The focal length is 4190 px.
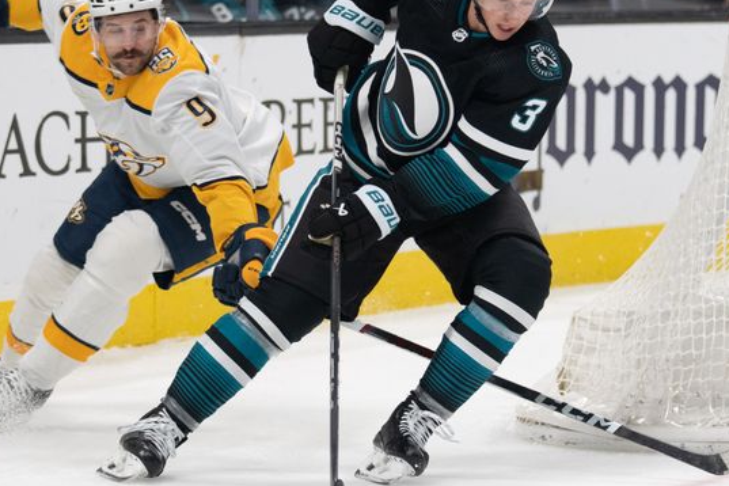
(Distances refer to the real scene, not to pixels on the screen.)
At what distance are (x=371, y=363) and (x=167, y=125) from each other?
7.80 feet

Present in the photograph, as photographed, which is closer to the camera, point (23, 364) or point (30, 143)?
point (23, 364)

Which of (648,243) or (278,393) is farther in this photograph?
(648,243)

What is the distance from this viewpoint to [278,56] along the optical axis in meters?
11.3

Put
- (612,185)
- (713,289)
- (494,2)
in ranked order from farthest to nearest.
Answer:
1. (612,185)
2. (713,289)
3. (494,2)

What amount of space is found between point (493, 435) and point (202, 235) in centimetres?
74

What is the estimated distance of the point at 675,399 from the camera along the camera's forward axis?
8.37m

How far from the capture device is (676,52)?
43.7 feet

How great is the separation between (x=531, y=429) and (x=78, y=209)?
3.39ft

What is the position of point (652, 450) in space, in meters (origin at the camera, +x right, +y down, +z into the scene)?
(0.56, 0.40, 8.14)

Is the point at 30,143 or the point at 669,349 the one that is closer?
the point at 669,349

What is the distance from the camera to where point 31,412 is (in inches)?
335

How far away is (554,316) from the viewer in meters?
11.7

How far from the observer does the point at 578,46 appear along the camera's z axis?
502 inches

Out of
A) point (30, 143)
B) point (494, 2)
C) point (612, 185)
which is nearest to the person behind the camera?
point (494, 2)

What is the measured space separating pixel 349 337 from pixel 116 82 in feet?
9.63

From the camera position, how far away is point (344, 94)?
7.85 metres

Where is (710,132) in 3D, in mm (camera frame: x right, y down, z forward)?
(704, -225, 8512)

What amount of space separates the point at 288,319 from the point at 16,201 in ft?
8.82

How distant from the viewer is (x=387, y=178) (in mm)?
7675

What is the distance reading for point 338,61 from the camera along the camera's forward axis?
787cm

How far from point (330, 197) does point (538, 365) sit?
2636 mm

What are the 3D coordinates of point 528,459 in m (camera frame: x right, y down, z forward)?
(0.32, 0.42, 8.08)
